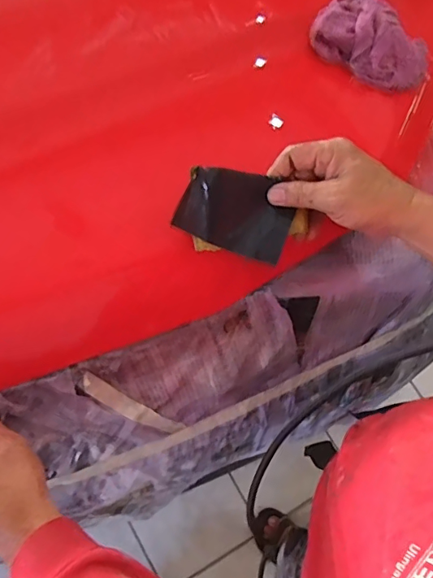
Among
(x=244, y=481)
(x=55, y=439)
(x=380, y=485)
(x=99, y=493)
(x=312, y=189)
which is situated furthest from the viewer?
(x=244, y=481)

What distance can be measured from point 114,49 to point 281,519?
114.8cm

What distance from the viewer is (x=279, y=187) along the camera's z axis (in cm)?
47.1

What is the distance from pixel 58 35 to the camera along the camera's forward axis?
571 mm

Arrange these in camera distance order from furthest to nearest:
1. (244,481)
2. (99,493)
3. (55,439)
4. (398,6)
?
1. (244,481)
2. (398,6)
3. (99,493)
4. (55,439)

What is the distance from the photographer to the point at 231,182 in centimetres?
46.9

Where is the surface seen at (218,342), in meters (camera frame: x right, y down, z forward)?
(0.003, 0.059, 0.534)

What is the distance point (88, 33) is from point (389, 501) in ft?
1.80

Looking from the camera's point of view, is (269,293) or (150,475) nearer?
(269,293)

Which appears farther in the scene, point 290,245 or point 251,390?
point 251,390

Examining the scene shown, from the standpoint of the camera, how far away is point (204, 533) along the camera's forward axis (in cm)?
130.1

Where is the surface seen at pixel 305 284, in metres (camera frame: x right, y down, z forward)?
(0.096, -0.004, 0.534)

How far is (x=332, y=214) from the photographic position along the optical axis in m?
0.46

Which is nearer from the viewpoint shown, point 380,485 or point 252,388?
point 380,485

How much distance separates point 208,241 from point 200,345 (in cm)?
11.5

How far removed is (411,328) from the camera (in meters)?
0.68

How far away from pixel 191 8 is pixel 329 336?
1.309ft

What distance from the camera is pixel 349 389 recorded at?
69.7 centimetres

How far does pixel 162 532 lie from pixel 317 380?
877 mm

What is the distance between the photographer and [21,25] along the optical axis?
0.57 m

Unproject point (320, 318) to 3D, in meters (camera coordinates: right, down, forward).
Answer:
(0.119, 0.034, 0.559)

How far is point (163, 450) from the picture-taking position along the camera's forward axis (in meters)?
0.56

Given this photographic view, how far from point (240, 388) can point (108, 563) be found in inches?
9.33
